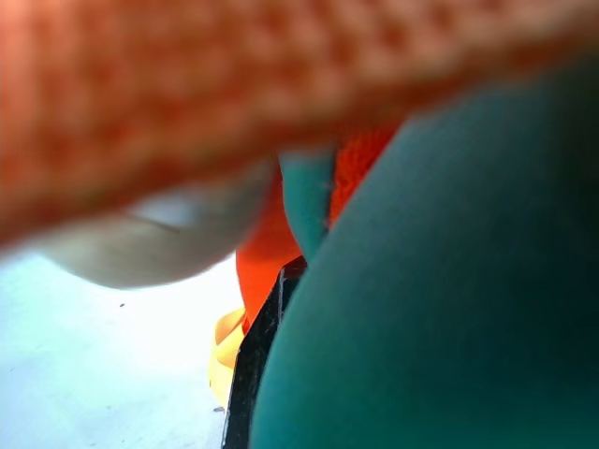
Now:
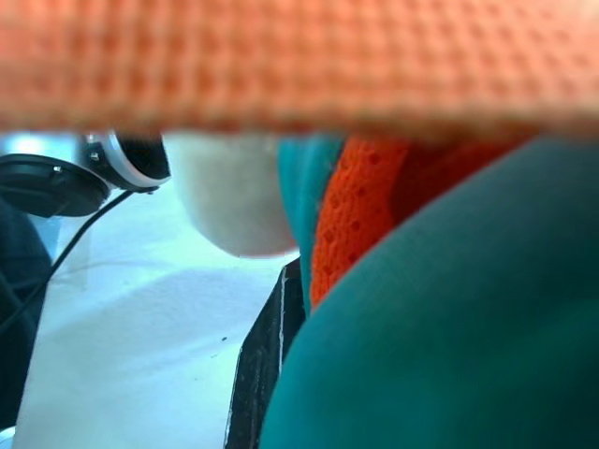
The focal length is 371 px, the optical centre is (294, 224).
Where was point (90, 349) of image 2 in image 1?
out of view
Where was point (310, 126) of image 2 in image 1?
moved
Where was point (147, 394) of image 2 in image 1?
[34, 360]
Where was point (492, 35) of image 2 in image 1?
out of view
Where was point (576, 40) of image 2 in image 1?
out of view
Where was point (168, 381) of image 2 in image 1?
[59, 345]
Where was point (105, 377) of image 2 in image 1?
out of view
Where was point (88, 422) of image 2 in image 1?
out of view
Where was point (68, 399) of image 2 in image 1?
out of view
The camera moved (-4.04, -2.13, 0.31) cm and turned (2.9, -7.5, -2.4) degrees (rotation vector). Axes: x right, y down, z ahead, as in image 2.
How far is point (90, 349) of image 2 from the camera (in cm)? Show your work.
In image 1: out of view, so can't triangulate
Depth by eye ~ 27.6 cm
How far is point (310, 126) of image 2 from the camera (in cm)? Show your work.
In image 1: it moved, so can't triangulate
Depth by eye ~ 5.1 cm
